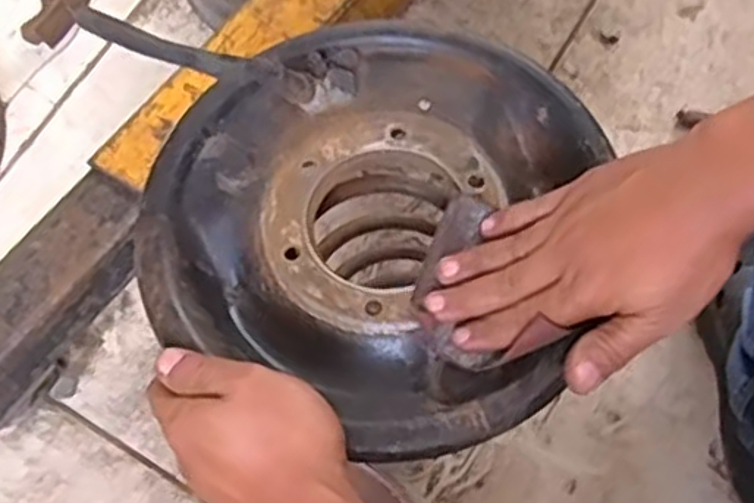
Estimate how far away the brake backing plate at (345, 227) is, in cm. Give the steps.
Edge pixels: (160, 155), (614, 155)
Actual span ≈ 25.8 cm
Span in pixels = 614 - 160 = 454 px
Focal length ≈ 890 px
Depth = focal length × actual span / span in pixels = 890 × 25.8 / 454 = 50.6 cm
